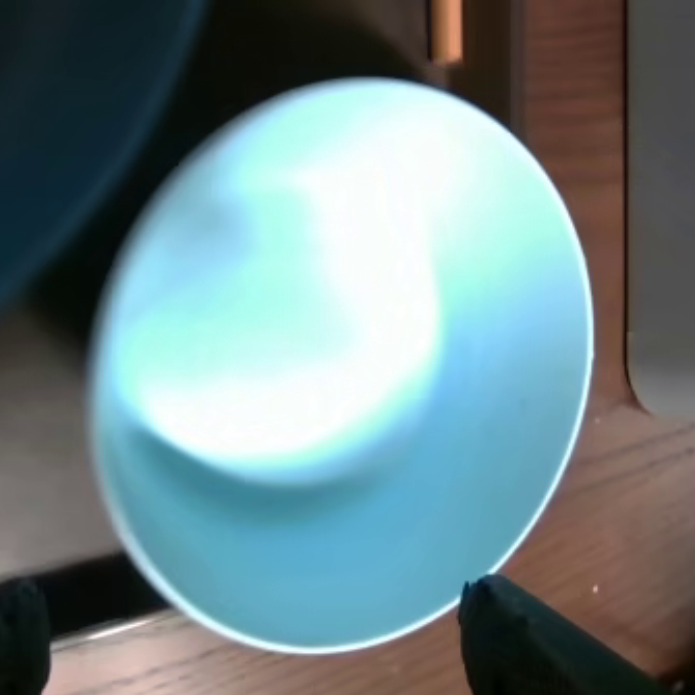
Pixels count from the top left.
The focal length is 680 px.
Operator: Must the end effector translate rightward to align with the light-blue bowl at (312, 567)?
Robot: Yes
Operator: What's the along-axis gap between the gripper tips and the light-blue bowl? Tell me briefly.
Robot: That'd be 5.8 centimetres.
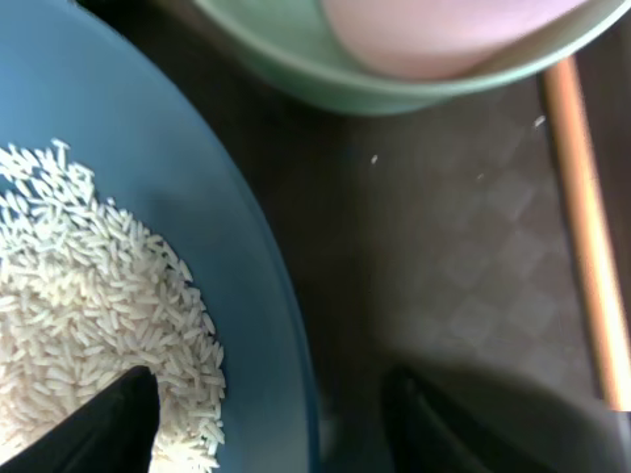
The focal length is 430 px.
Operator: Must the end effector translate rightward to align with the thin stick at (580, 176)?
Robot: Yes
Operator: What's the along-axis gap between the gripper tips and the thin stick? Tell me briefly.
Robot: That'd be 5.1 centimetres.
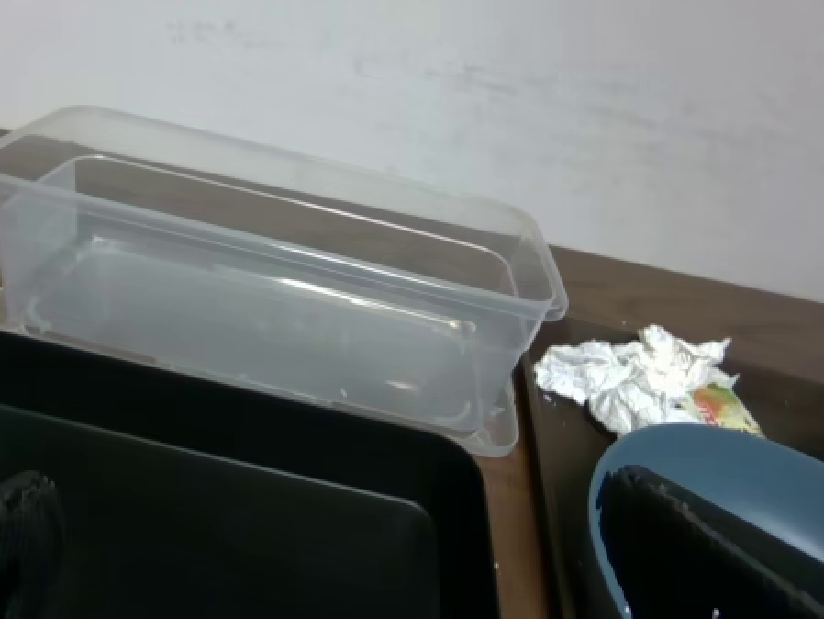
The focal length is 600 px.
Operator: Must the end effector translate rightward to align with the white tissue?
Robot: Yes
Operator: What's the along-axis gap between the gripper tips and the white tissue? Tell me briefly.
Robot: That'd be 26.5 centimetres.
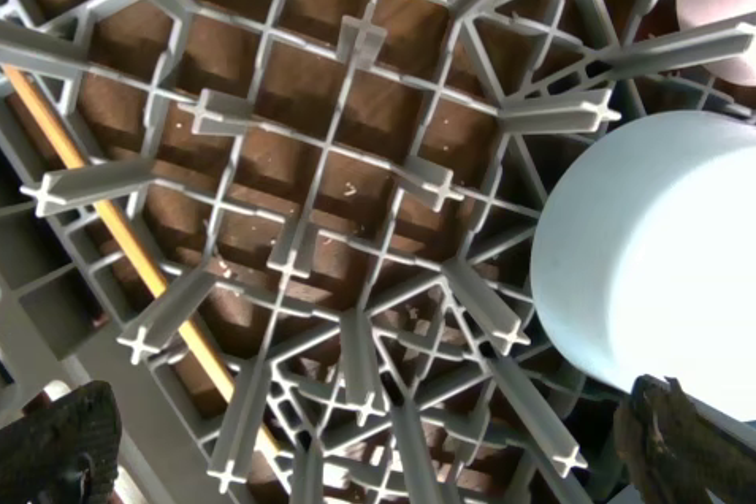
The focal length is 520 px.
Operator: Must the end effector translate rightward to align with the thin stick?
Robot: No
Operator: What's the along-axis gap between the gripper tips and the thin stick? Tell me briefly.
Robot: That'd be 14.1 centimetres.
